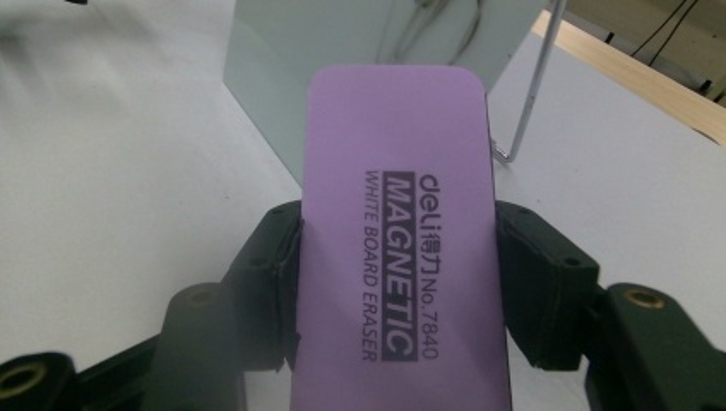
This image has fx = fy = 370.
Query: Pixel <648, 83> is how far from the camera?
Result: It's roughly 38.9 cm from the lens.
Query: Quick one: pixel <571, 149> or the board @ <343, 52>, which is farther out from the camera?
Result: It would be pixel <571, 149>.
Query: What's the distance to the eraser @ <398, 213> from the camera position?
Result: 9.1 cm or so.
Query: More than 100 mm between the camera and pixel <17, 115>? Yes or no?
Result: Yes.
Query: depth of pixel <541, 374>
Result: 18.7 cm.
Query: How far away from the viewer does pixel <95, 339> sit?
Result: Pixel <95, 339> sits about 18.4 cm away.
